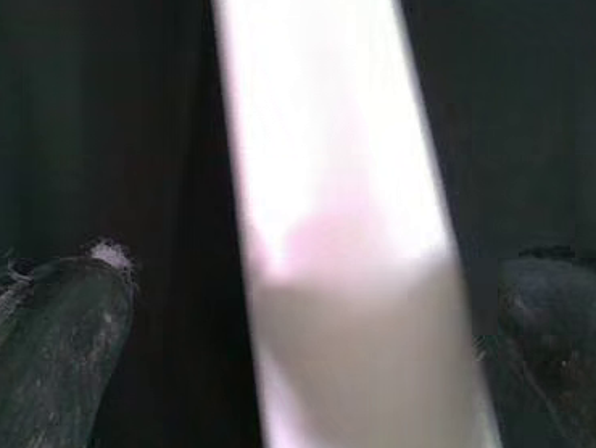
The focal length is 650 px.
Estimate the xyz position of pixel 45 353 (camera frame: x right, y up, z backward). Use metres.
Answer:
(-0.028, -0.014, -0.070)

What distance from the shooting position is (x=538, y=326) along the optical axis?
83 millimetres

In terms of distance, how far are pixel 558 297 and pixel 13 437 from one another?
63mm

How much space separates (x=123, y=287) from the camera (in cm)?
9.9

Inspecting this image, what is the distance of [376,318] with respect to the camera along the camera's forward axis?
0.106 meters

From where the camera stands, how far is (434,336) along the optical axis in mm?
104

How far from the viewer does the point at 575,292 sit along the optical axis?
8.3 cm

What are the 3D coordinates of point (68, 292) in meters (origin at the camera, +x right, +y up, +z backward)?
(-0.029, -0.009, -0.080)

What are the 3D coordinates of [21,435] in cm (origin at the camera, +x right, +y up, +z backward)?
(-2.7, -2.1, -6.2)

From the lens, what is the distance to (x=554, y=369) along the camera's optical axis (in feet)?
0.282

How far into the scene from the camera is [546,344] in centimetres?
8.4

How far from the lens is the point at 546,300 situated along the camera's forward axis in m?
0.081

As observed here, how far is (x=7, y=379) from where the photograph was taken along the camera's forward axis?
6.4 centimetres
